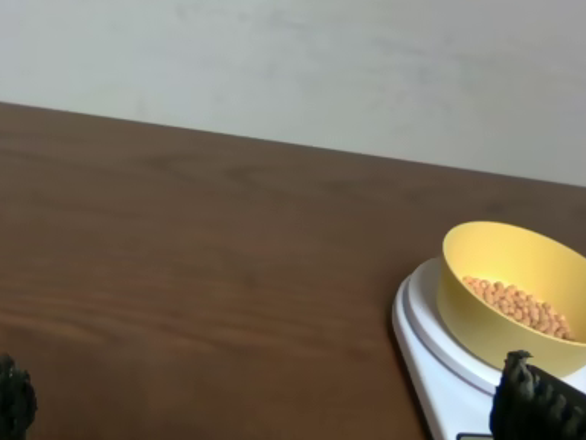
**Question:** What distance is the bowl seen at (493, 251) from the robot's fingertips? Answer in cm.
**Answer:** approx 31.6 centimetres

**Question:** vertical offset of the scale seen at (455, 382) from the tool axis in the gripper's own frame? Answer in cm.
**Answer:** It's 15.3 centimetres down in the gripper's frame.

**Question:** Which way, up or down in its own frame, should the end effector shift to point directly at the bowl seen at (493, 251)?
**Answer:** Go down.

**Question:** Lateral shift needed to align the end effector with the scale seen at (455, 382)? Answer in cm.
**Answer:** My estimate is 11.5 centimetres right.

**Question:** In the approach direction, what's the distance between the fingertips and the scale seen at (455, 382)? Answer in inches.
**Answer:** Approx. 6.2 inches.

